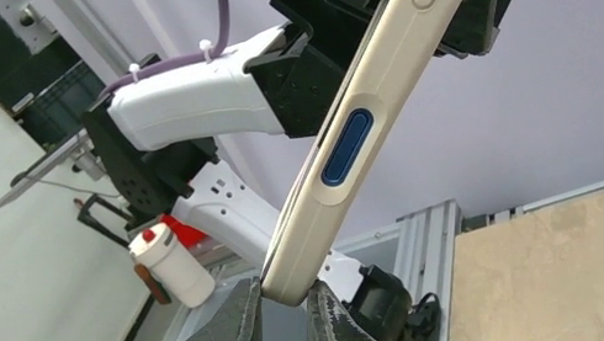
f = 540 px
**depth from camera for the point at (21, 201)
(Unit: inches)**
Approximately 104.7 inches.

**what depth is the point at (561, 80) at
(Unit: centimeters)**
Its depth is about 66.3 centimeters.

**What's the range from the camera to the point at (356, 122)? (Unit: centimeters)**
Depth: 11.6 centimeters.

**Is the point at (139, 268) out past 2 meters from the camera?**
No

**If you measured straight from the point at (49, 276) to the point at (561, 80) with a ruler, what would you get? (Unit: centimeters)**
roughly 261.1 centimeters

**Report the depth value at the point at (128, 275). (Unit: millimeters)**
I'd say 3022 millimeters.

